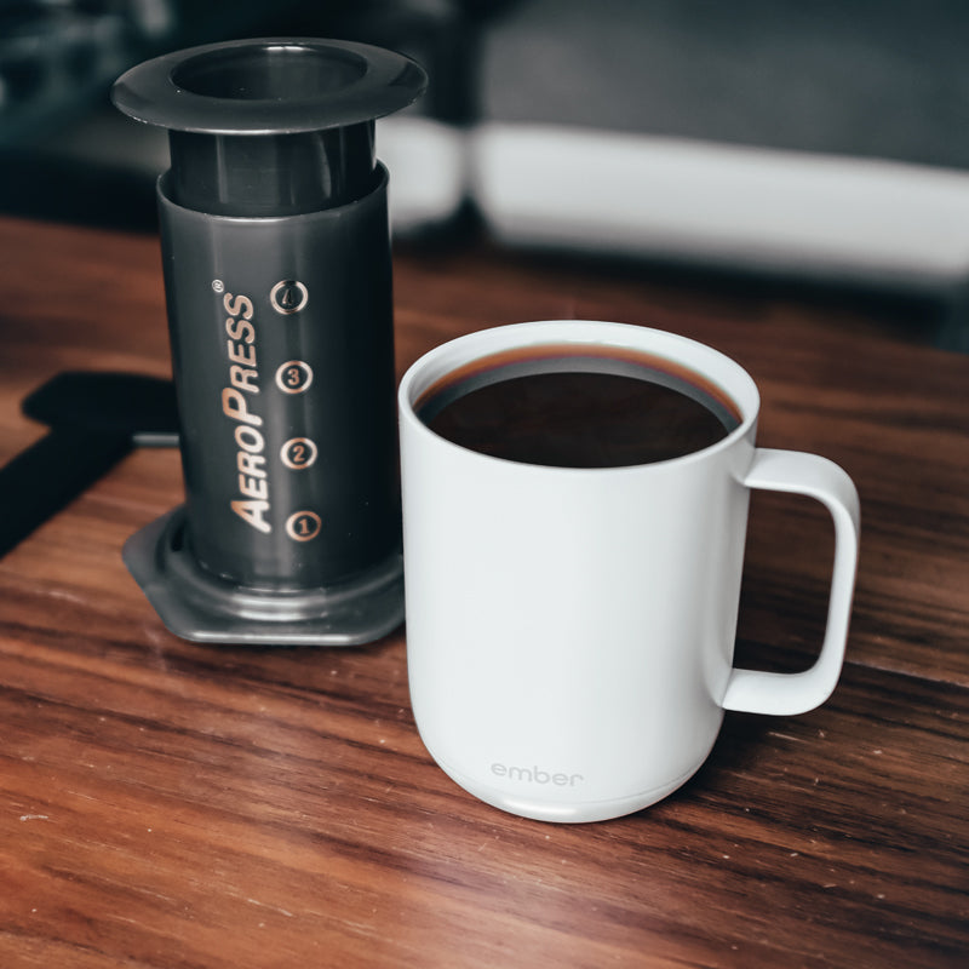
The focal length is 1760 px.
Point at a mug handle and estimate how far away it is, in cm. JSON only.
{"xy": [843, 582], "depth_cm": 41.9}
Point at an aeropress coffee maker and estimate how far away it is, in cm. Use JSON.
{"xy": [277, 339], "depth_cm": 46.9}
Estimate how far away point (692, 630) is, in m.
0.421
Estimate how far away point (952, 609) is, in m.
0.526
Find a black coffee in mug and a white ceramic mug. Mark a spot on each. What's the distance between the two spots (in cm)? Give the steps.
Black coffee in mug: at (578, 407), depth ~ 43.6 cm
White ceramic mug: at (591, 592), depth ~ 40.5 cm
Difference in the image plane ~ 4.4 cm
Depth difference = 43.6 - 40.5 = 3.1 cm
Total distance = sqrt(difference in the image plane**2 + depth difference**2) = sqrt(4.4**2 + 3.1**2) = 5.4 cm
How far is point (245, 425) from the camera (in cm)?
48.1
